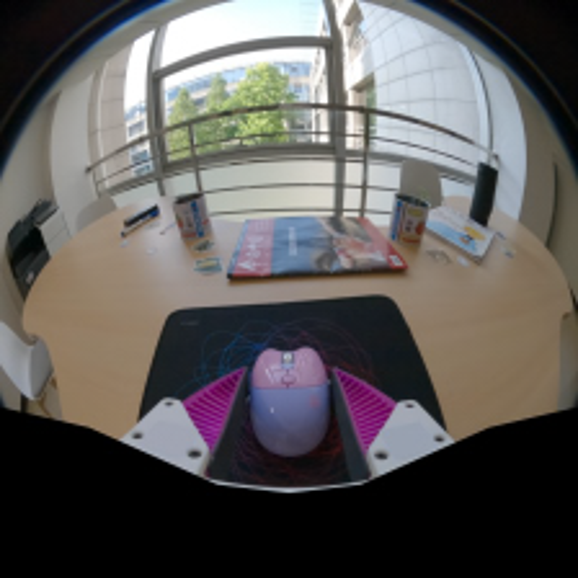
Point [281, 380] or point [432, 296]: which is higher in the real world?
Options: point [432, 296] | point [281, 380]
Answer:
point [281, 380]
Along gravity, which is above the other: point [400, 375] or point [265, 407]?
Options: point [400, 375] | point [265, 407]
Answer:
point [265, 407]
